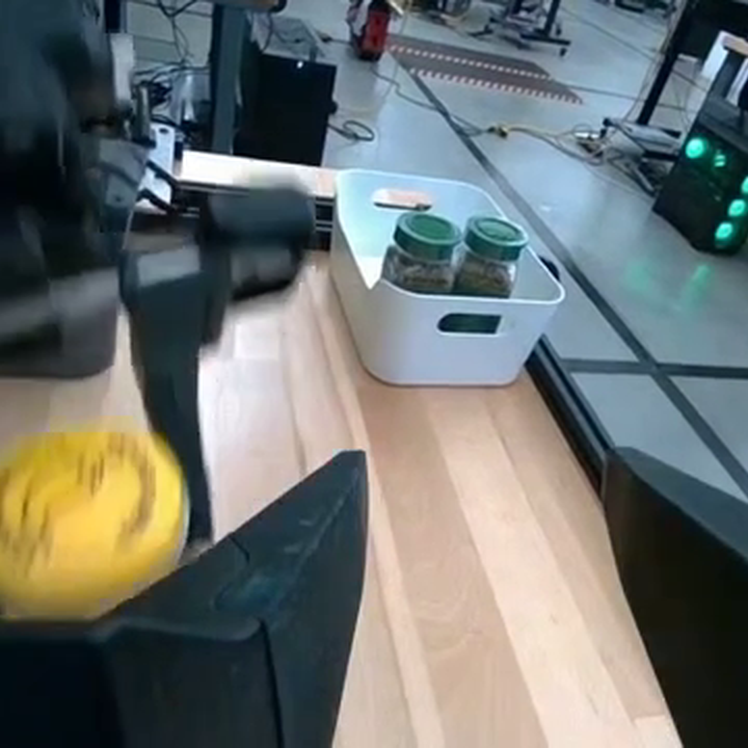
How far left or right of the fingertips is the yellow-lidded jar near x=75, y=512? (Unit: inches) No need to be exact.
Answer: 4in to the left.
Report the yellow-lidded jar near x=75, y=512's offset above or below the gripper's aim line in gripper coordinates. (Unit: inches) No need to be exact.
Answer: Go 1in down.
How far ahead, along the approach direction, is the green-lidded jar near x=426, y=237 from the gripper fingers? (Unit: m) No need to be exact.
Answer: 0.35m or so.
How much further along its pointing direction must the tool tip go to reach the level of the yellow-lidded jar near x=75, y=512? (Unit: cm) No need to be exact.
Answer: That'd be 4cm.
